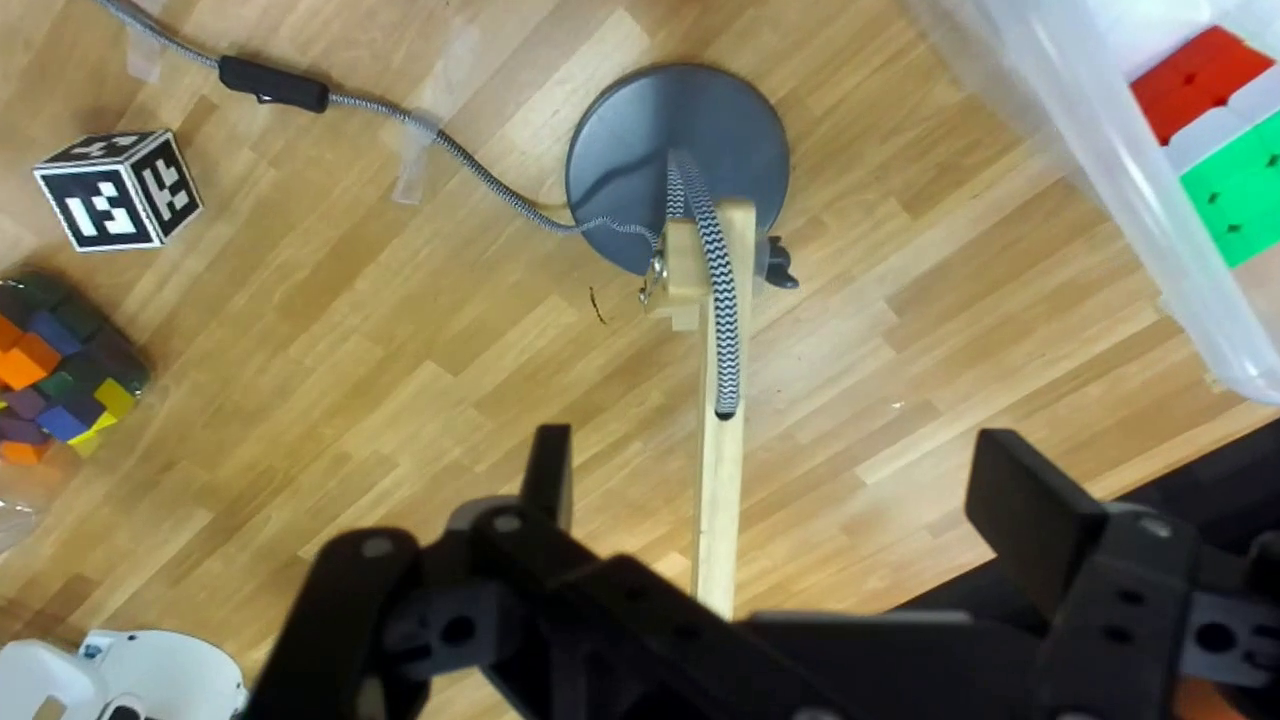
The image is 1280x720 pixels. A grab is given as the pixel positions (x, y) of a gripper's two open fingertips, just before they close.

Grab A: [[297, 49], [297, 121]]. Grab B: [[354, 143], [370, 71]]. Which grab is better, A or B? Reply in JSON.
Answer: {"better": "A", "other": "misses"}

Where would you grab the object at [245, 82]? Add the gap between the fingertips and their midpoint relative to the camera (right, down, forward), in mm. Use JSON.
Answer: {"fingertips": [[268, 43], [268, 113]], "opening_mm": 42, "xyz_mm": [-219, -167, 433]}

